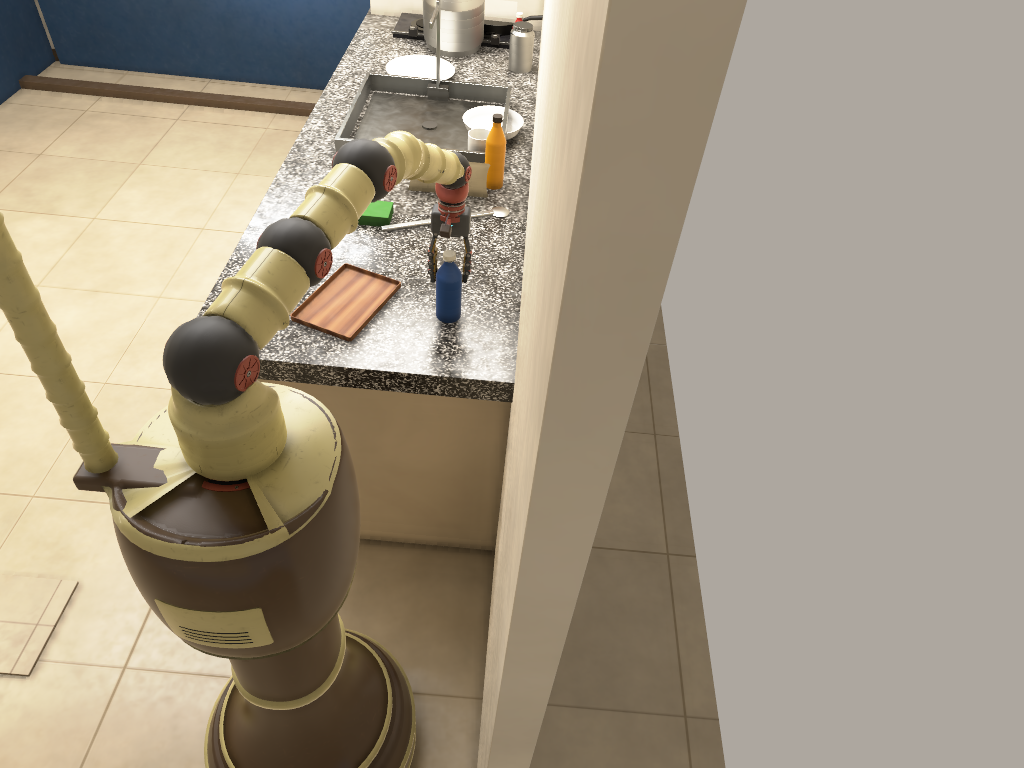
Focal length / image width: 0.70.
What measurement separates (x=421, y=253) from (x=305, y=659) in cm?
114.8

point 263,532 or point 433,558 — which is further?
point 433,558

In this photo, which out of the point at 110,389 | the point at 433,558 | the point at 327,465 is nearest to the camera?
the point at 327,465

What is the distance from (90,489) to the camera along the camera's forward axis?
1115mm

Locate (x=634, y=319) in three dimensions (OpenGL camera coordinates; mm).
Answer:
(75, 39, -445)

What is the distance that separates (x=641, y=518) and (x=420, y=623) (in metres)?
0.872

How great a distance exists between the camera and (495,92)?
2.814m

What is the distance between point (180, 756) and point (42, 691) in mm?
462

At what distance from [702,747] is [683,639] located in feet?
1.062

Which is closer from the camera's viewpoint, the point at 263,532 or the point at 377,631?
the point at 263,532

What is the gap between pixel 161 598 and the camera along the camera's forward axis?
110.4cm

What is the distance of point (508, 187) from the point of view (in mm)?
2405

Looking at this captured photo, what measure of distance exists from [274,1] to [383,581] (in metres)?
3.810

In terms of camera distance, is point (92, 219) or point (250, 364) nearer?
point (250, 364)

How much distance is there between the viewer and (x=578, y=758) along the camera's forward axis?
2.044m

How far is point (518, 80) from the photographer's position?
9.856 ft

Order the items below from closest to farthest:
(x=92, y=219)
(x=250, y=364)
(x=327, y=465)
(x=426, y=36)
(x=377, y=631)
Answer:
(x=250, y=364), (x=327, y=465), (x=377, y=631), (x=426, y=36), (x=92, y=219)

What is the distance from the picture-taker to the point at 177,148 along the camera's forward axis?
4.195m

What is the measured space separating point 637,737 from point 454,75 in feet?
8.291

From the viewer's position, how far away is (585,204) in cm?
39.1

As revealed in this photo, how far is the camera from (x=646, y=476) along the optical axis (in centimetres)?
276.9

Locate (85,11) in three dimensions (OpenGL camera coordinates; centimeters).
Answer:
(-268.9, 234.9, -458.8)

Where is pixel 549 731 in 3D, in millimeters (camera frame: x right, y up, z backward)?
(108, -998, -2089)
